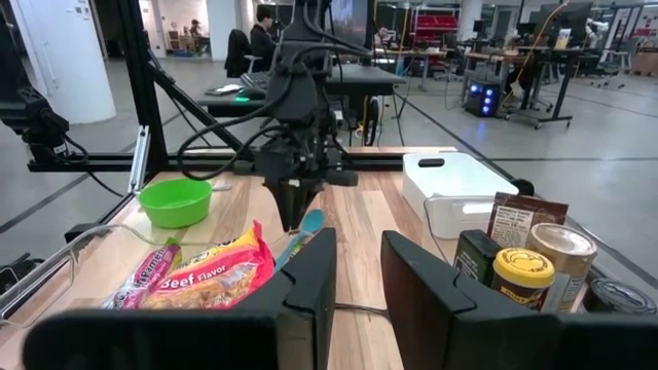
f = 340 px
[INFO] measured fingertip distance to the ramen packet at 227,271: 7.9 inches.
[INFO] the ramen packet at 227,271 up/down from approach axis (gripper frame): 4.3 inches down.
